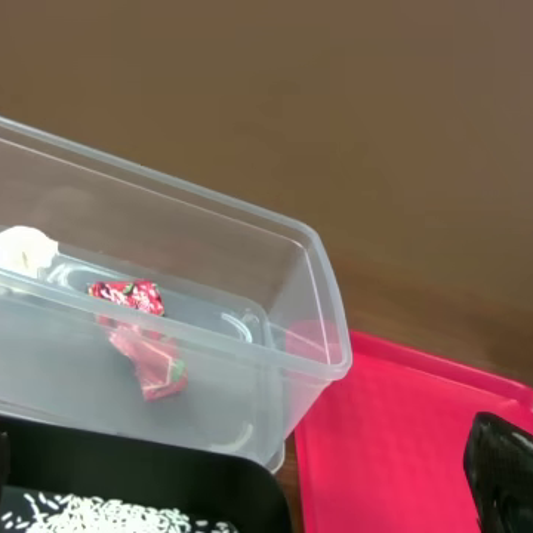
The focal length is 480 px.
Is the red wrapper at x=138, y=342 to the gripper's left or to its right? left
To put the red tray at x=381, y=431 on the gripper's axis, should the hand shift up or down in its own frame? down
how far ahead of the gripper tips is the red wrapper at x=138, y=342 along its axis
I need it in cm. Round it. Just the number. 13
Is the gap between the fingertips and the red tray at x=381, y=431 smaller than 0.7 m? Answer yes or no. yes
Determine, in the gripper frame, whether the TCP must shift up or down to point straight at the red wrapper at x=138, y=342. down
